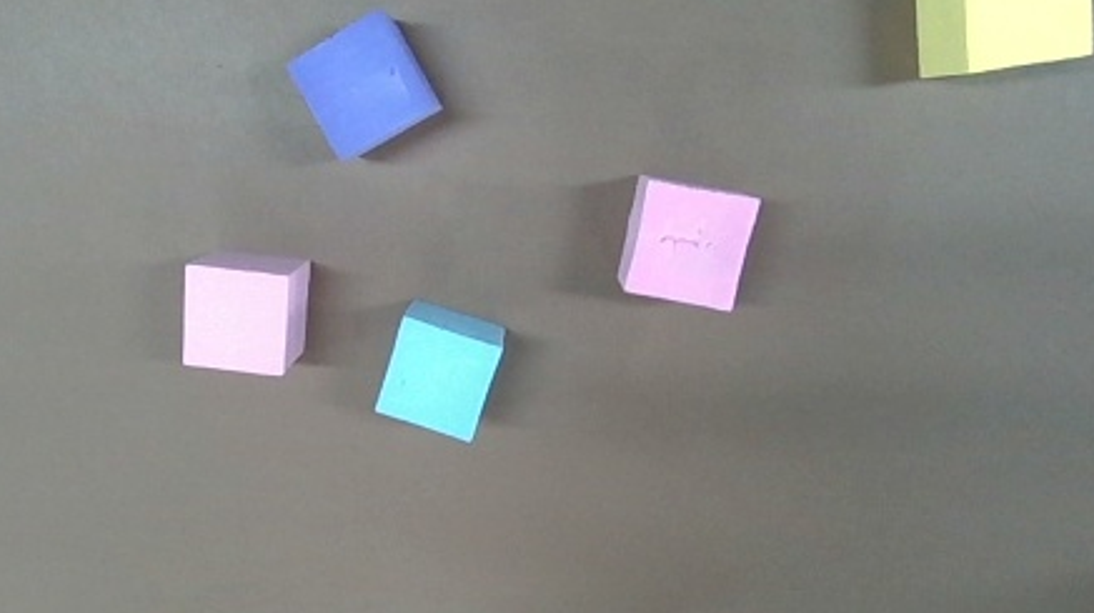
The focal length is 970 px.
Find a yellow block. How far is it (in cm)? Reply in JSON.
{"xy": [1012, 3], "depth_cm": 48.4}
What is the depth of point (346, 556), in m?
0.654
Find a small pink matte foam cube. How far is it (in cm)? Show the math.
Location: (689, 233)
Edges: (629, 232), (744, 255)
Size in the image = sqrt((744 - 629)^2 + (255 - 232)^2) = 117 px
Physical size: about 6.4 cm
Depth = focal length * physical size / size in the image = 970 * 6.4 / 117 = 53.1 cm
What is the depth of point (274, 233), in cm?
60.9
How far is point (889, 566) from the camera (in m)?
0.620
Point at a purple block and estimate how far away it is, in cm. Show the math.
Location: (366, 91)
Edges: (336, 35), (392, 136)
Size in the image = sqrt((392 - 336)^2 + (136 - 35)^2) = 115 px
Physical size: about 6.1 cm
Depth = focal length * physical size / size in the image = 970 * 6.1 / 115 = 51.5 cm
